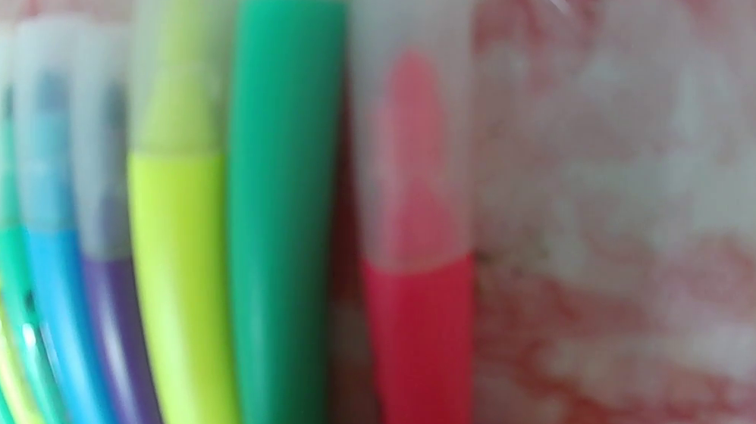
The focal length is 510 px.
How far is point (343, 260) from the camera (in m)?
0.077
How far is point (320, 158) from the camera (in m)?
0.062
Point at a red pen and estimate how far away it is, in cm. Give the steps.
Location: (417, 350)
Edge pixels: (366, 292), (472, 291)
Apparent size = √((472 - 366)² + (292 - 291)²) = 106 px
Real size ≈ 1.4 cm
Distance = focal length × real size / apparent size = 510 × 1.4 / 106 = 6.7 cm
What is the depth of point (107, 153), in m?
0.064
